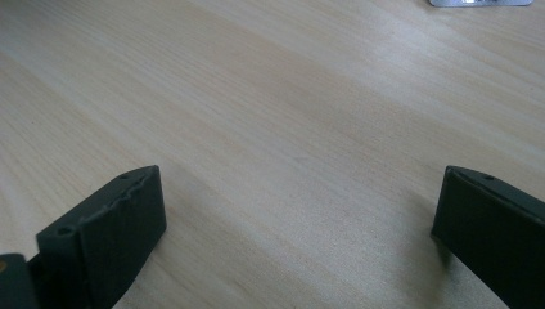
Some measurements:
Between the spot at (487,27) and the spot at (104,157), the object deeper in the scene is the spot at (487,27).
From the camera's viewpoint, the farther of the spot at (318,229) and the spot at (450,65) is the spot at (450,65).
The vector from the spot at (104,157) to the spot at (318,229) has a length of 88 mm.
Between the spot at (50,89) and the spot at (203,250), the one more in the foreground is the spot at (203,250).
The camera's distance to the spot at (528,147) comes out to 114 mm.
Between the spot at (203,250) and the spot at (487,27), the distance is 176 mm.
